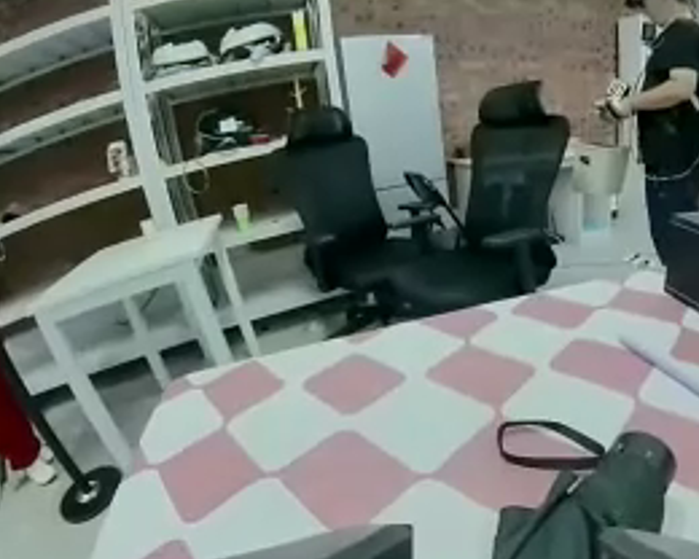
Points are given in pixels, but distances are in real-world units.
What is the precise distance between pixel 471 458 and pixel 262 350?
2.256 meters

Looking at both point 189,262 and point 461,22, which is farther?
point 461,22

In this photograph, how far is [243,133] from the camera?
7.454ft

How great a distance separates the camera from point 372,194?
2213 mm

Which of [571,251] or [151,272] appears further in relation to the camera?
[571,251]

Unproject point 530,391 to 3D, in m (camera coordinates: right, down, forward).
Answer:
(0.138, 0.087, 0.287)

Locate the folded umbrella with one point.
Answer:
[573,501]

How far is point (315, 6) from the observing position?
2.238 m

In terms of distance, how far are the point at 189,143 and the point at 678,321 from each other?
9.784 ft

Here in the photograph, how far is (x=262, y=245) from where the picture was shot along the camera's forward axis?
127.62 inches

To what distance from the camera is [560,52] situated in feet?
9.792

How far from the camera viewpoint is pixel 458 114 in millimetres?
3029

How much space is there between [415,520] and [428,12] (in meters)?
3.376

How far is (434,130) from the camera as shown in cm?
236.9

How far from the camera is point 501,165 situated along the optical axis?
158.3cm

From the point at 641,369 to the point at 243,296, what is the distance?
8.635 ft

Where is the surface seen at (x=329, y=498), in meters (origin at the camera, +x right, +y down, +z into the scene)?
(-0.019, 0.136, 0.244)

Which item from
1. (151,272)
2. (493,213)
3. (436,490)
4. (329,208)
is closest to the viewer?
(436,490)
